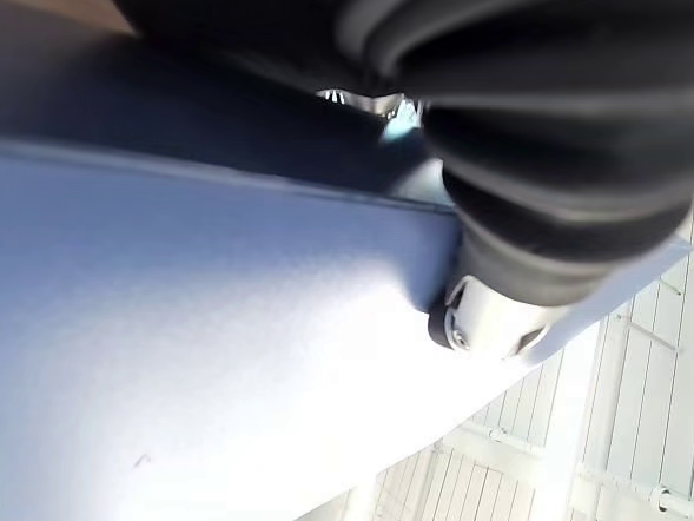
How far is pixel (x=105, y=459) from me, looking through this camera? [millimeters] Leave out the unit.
75
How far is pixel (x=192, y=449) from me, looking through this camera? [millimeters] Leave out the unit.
89
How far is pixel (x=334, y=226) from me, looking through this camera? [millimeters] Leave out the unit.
68
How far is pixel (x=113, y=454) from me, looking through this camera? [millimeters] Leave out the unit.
75
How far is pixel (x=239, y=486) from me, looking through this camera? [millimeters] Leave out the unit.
121
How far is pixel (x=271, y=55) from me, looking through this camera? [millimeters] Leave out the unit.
78
